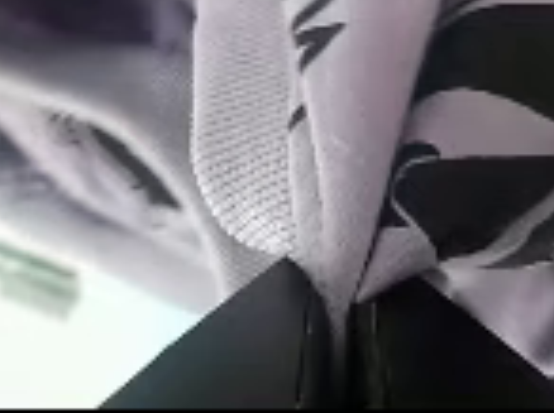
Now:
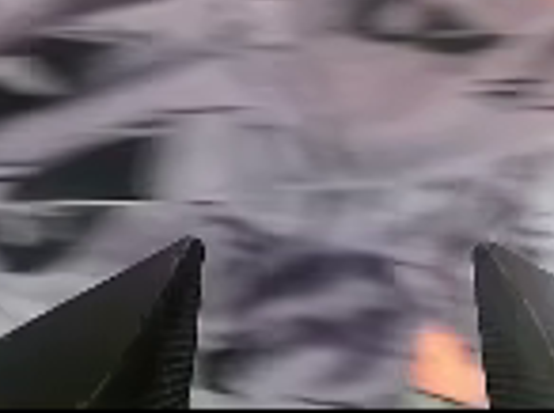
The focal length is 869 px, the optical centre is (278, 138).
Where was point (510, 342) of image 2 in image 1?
on the gripper
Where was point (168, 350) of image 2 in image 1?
on the gripper
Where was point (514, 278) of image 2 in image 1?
on the gripper
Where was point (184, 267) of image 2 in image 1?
on the gripper
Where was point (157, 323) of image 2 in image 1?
on the gripper
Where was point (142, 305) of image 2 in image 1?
on the gripper
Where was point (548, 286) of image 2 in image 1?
on the gripper
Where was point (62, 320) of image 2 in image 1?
on the gripper
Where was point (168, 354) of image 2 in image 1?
on the gripper
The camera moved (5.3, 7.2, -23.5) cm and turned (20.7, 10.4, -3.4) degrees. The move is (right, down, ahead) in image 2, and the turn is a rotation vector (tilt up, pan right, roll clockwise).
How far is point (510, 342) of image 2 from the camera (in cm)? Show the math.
Same point in image 1: it moves with the camera, so can't triangulate
Estimated depth ≈ 14.2 cm
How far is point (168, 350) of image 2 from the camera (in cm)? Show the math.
Same point in image 1: it moves with the camera, so can't triangulate
Estimated depth ≈ 14.3 cm
